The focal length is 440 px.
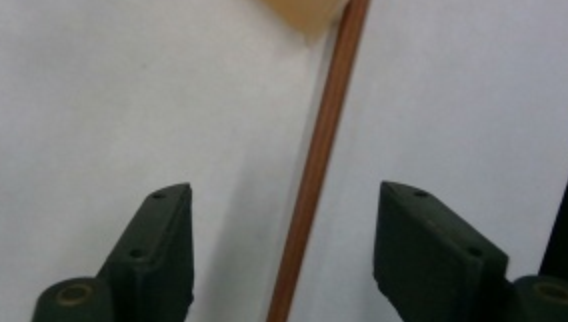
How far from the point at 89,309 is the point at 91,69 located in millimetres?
101

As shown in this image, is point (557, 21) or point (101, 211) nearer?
point (101, 211)

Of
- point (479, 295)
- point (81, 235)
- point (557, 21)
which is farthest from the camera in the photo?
point (557, 21)

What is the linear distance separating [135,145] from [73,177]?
0.022 meters

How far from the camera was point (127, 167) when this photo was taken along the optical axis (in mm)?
137

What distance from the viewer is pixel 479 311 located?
70 millimetres

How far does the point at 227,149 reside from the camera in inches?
5.53

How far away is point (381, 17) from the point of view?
15.1cm

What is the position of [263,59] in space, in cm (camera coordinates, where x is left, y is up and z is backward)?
(0.7, 3.3, -14.5)

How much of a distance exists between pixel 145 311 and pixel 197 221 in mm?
70

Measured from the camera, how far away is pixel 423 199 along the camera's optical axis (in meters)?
0.092

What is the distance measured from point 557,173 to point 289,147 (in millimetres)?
89

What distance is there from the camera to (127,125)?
0.455 feet

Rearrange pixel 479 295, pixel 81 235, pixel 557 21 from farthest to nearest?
pixel 557 21
pixel 81 235
pixel 479 295

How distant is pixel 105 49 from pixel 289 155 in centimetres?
7.0

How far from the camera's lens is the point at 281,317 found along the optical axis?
0.444 feet

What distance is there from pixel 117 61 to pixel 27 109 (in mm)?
33

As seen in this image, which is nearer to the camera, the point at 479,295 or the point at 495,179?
the point at 479,295

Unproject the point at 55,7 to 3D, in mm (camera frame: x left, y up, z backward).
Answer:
(76, 51, -141)

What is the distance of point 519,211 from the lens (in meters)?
0.147

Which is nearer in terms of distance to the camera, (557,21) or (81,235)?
(81,235)

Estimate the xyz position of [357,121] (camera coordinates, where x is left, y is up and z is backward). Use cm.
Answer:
(-2.4, 1.3, -14.6)

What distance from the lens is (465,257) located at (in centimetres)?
7.1
